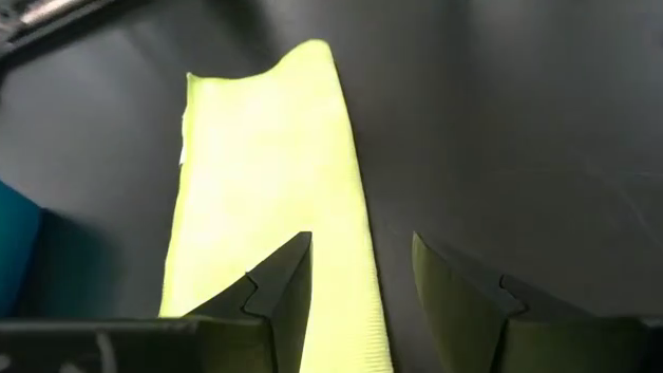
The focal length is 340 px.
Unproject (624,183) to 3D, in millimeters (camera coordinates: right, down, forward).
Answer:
(158, -2, 181)

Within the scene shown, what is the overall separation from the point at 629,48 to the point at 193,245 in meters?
0.32

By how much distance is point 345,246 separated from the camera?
0.681 feet

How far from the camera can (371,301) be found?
0.615 ft

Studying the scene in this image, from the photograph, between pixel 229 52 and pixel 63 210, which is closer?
pixel 63 210

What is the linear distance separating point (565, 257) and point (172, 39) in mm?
452

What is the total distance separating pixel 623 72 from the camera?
8.42 inches

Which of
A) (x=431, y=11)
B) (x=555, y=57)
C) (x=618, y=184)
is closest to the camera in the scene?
(x=618, y=184)

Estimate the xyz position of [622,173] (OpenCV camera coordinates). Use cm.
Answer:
(15.9, -0.7, 18.4)

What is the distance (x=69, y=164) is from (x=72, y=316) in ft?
0.57

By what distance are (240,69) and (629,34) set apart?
12.32 inches

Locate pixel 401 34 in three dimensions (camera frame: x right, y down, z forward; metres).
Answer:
(0.060, -0.131, 0.294)

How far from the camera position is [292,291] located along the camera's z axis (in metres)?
0.07

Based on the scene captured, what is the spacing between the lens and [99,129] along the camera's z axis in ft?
1.20

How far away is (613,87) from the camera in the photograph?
0.21 metres

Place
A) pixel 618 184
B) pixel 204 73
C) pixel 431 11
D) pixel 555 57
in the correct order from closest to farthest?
pixel 618 184 → pixel 555 57 → pixel 431 11 → pixel 204 73

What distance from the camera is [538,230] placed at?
18.2 centimetres

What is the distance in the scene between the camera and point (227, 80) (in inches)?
12.93

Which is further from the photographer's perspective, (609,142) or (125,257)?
(125,257)

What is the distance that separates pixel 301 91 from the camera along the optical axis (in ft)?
0.94

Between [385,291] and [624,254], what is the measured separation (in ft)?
0.39

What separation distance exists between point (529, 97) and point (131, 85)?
0.40 m
